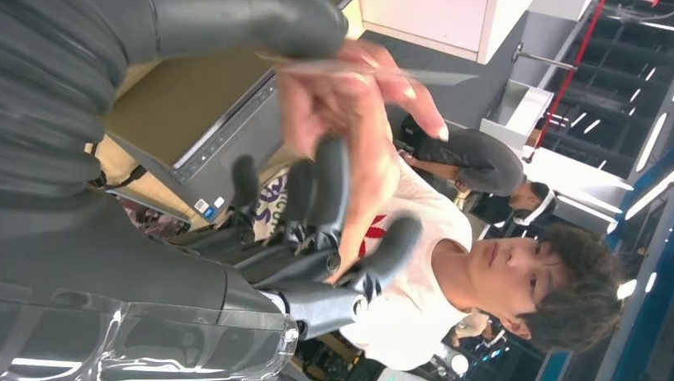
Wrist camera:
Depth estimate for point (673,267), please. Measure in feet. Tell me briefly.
Estimated at 8.5 ft.
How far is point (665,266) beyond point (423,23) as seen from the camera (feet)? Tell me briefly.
6.6 ft more distance.
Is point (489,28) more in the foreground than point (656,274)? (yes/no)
yes
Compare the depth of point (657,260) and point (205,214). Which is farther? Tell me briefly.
Point (657,260) is further away.
